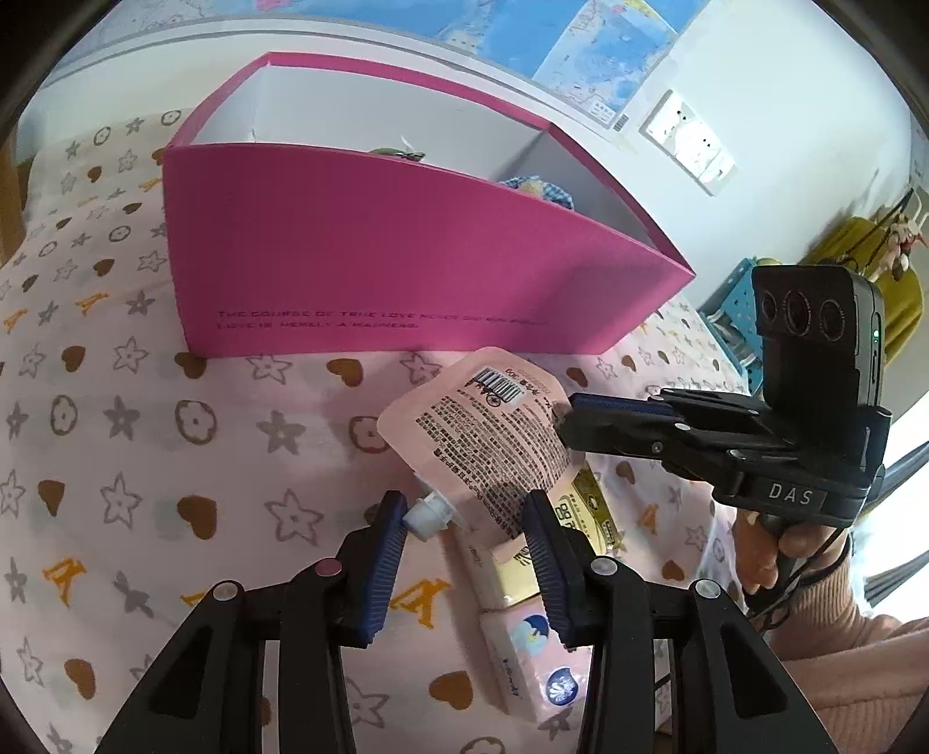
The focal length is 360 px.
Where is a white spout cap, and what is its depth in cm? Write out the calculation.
Pixel: (427, 518)
Edge pixels: (408, 530), (451, 504)
Span in pixels = √((451 - 408)² + (530 - 504)²) = 50 px
True span ≈ 1.6 cm
Depth = focal length × true span / span in pixels = 360 × 1.6 / 50 = 11.5 cm
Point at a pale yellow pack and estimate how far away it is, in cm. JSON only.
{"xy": [506, 572], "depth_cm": 12.5}
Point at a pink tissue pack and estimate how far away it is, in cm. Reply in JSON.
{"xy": [523, 656], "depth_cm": 10.6}
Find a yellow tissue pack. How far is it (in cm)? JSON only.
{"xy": [587, 511], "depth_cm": 15.4}
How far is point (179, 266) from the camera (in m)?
0.090
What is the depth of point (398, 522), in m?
0.104
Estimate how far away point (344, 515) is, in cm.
13.2
